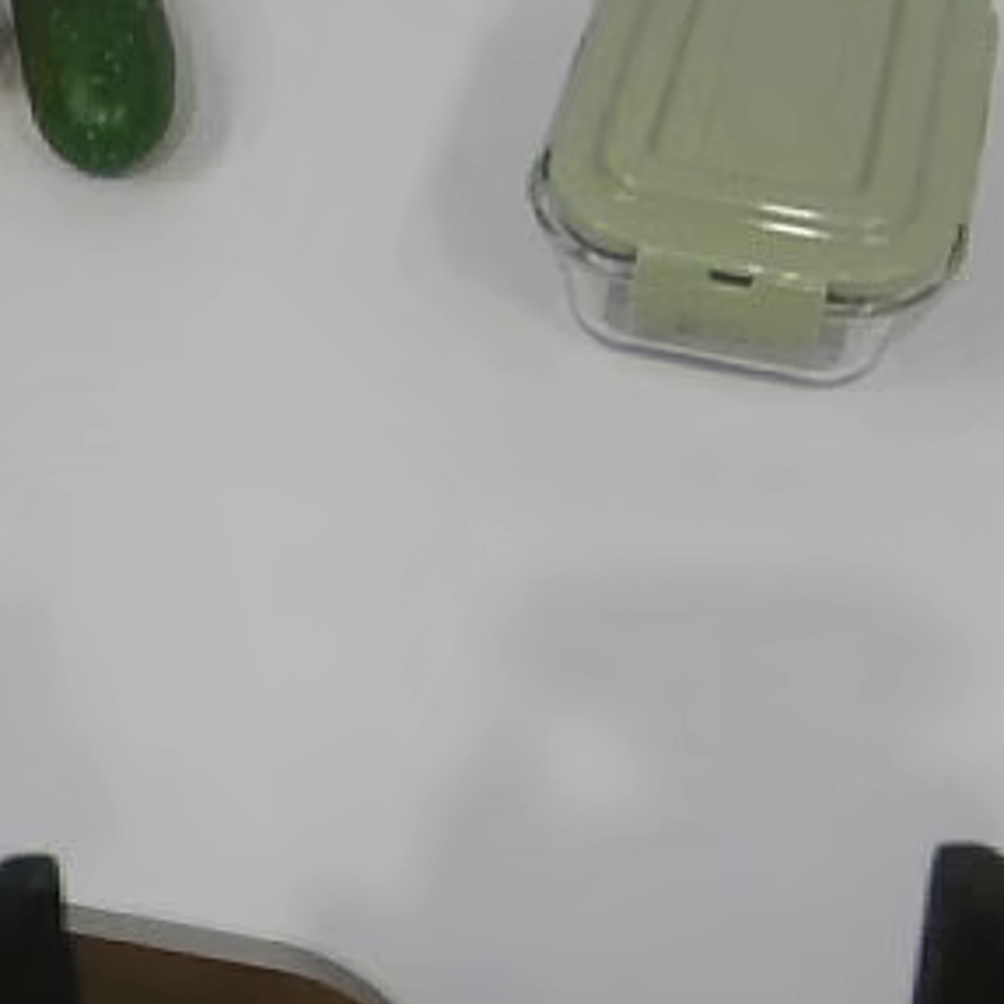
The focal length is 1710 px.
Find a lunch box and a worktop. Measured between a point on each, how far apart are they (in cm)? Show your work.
Lunch box: at (774, 127), depth ≈ 42.2 cm
Worktop: at (428, 533), depth ≈ 42.3 cm
Offset across the image ≈ 13.1 cm
Depth offset = 42.3 - 42.2 = 0.1 cm
Distance = √(offset across the image² + depth offset²) = √(13.1² + 0.1²) = 13.1 cm
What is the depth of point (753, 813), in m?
0.381
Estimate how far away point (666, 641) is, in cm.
40.6
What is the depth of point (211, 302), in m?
0.467
